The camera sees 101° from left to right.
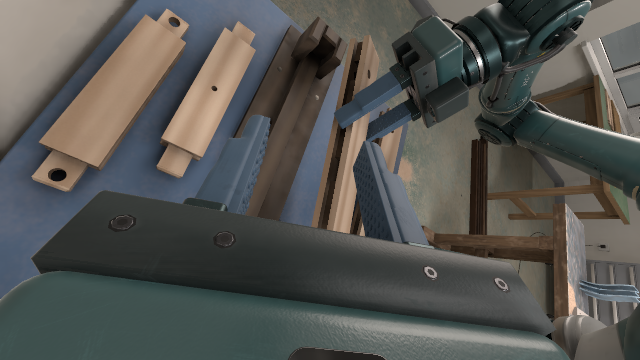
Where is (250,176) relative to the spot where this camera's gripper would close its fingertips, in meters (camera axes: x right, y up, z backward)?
(-0.023, -0.019, 0.052)

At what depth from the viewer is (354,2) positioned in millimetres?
1707

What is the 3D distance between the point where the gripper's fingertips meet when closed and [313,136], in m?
0.285

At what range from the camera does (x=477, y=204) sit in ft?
7.162

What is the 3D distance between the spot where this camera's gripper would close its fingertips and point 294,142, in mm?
246

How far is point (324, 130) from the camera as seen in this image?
17.56 inches

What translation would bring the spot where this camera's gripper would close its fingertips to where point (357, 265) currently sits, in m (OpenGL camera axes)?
(0.012, -0.041, 0.089)

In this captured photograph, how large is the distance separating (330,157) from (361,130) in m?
0.056

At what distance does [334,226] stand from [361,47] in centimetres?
22.6

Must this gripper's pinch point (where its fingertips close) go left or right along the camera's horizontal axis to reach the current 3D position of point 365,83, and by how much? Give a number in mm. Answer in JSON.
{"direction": "right", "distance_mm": 58}

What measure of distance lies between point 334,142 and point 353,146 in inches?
0.86

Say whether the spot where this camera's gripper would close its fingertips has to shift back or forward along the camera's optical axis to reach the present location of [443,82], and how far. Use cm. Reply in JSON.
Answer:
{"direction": "forward", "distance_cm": 11.3}

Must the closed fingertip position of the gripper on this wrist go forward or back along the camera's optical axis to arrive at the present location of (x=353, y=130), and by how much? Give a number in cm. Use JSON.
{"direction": "forward", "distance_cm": 14.3}

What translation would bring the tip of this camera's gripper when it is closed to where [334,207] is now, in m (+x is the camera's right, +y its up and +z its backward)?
(0.018, -0.049, -0.120)

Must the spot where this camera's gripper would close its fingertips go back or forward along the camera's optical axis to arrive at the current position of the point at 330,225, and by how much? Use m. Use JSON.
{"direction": "forward", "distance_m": 0.116}

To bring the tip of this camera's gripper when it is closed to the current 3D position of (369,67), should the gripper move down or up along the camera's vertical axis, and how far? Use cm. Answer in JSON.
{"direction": "up", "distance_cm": 11.9}

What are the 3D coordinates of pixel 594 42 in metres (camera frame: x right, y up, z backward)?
(2.124, 1.064, -2.043)

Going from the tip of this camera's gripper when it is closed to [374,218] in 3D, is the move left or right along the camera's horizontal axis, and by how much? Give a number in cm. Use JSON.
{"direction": "right", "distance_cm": 2.6}

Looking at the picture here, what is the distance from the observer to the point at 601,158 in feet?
1.208

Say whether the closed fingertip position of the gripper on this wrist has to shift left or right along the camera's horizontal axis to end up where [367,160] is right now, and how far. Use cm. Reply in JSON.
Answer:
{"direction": "right", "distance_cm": 2.8}
